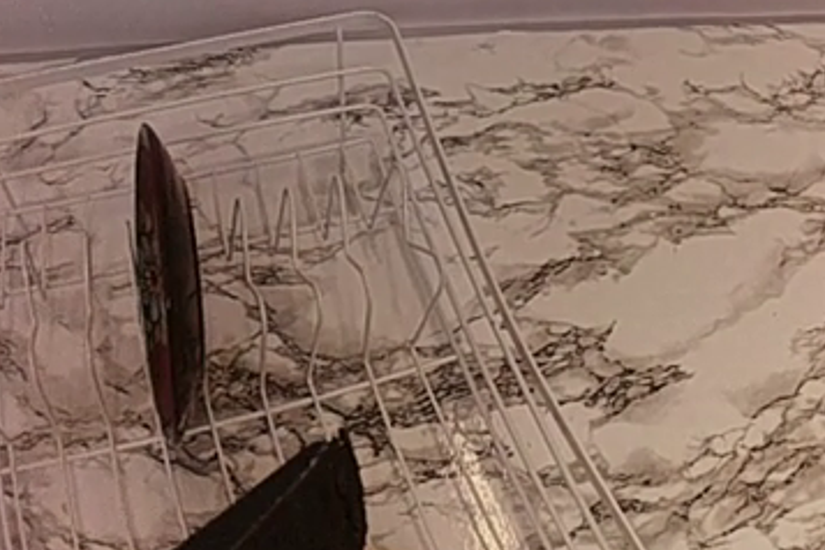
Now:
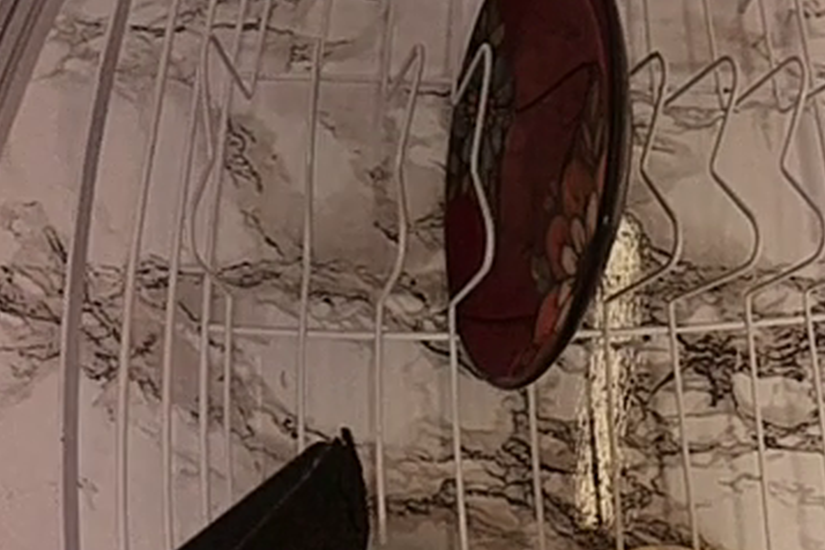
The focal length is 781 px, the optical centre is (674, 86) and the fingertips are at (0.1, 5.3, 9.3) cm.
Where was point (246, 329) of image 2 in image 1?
[33, 478]
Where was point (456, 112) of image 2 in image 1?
[141, 288]
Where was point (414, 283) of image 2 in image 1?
[141, 417]
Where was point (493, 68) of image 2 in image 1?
[150, 247]
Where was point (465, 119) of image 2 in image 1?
[147, 290]
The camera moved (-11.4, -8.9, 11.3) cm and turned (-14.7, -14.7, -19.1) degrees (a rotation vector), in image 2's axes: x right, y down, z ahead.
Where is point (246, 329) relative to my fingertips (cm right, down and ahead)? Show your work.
Match in image 1: (33, 478)
Lens distortion: too large to triangulate
Depth by eye ≈ 28.3 cm
Right of the camera ≈ -18.0 cm
Down from the camera ≈ 10.2 cm
Offset = (right, down, depth) − fingertips = (-18.0, 10.2, 28.3) − (0.1, 5.3, 9.3) = (-18.1, 4.9, 19.0) cm
Between the fingers? no
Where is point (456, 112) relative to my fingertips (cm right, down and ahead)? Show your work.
Match in image 1: (141, 288)
Lens distortion: large, but it mostly cancels out here
Without the rotation = (141, 288) rotated by (14.7, 14.7, 19.1) degrees = (396, -56)
Disparity in y = -56 − 112 = -168 px
Pixels from centre = -56 − 86 = -142 px
Depth = (focal length × move down − pixels from centre × move ahead) ÷ disparity = (781 × (-8.9) − (-142) × 11.3) ÷ (-168) = (-6950.9 − (-1604.6)) ÷ (-168) = -5346.3 ÷ (-168) = 31.8 cm
Right of the camera ≈ -9.1 cm
Down from the camera ≈ 1.1 cm
Offset = (right, down, depth) − fingertips = (-9.1, 1.1, 31.8) − (0.1, 5.3, 9.3) = (-9.2, -4.2, 22.5) cm
Between the fingers? no
